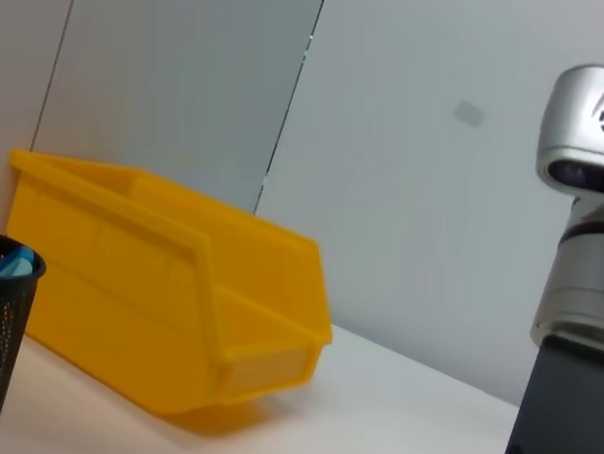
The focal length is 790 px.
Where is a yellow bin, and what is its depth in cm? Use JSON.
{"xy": [171, 302], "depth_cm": 46.9}
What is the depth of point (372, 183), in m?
0.864
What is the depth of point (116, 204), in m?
0.493
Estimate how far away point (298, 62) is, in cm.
88.5
